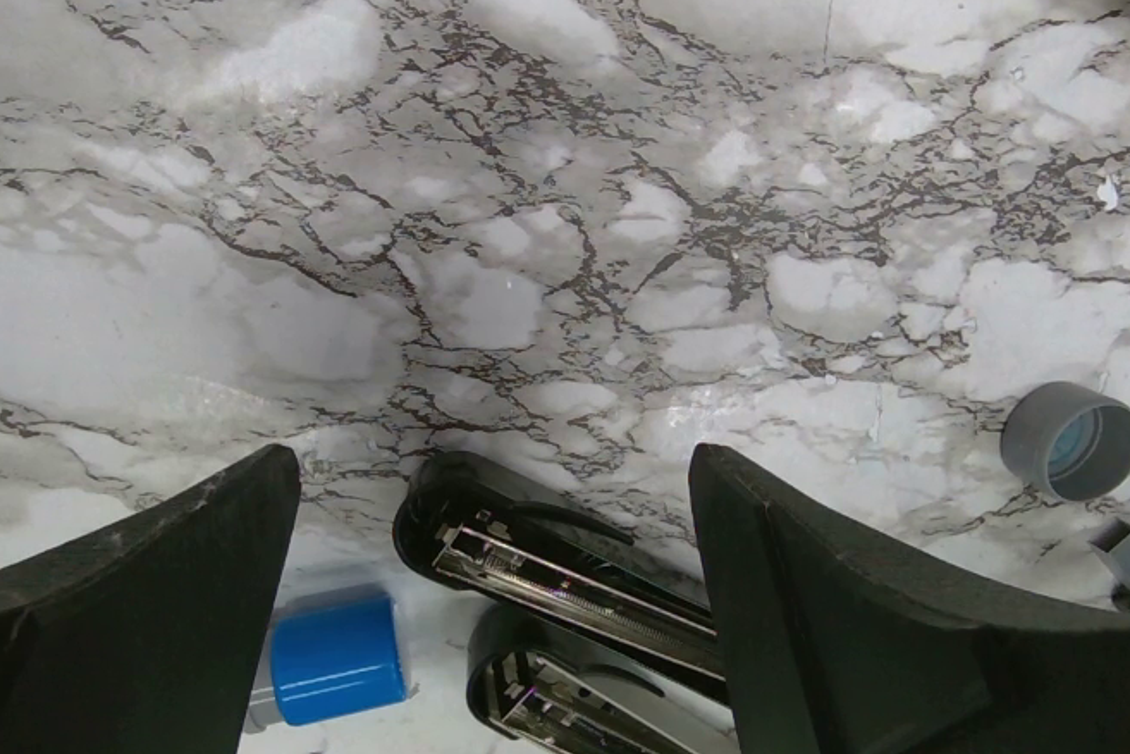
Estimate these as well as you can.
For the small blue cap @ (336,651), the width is three centimetres.
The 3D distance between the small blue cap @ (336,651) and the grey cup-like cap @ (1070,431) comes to twenty-two centimetres.
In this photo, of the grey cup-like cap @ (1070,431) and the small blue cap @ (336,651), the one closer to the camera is the small blue cap.
